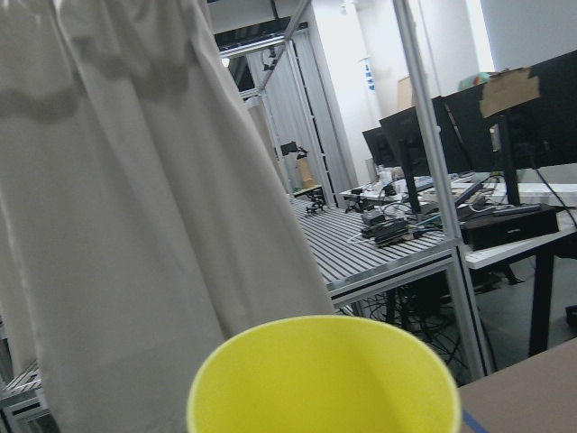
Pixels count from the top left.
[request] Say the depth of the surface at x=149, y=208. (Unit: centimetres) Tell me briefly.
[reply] It's 89.2cm away.
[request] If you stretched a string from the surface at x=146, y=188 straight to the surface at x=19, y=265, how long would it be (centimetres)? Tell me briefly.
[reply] approx 34.0cm
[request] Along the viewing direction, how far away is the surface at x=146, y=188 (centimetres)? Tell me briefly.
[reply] It's roughly 88.6cm from the lens.
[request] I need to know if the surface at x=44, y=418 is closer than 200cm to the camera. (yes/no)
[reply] yes
